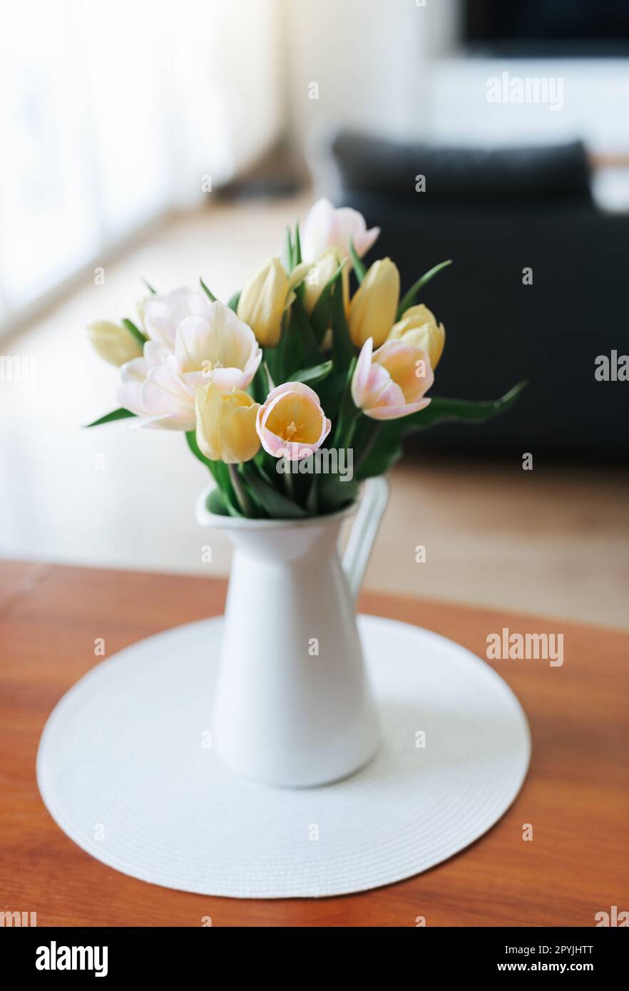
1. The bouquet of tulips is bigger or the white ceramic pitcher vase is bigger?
The bouquet of tulips
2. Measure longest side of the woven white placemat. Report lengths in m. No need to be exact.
0.4 metres
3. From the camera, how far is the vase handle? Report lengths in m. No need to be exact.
1.4 metres
